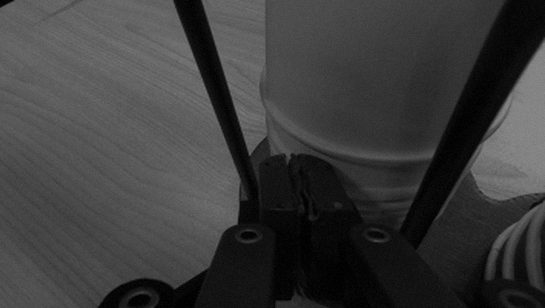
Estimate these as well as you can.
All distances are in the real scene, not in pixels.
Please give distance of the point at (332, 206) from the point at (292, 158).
0.9 inches.
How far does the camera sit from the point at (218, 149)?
7.5 inches.
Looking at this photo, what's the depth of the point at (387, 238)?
2.8 inches.
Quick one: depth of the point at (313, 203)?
3.1 inches.
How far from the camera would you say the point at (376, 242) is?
2.7 inches.
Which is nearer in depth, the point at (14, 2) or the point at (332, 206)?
The point at (332, 206).
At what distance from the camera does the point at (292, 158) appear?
3.8 inches.
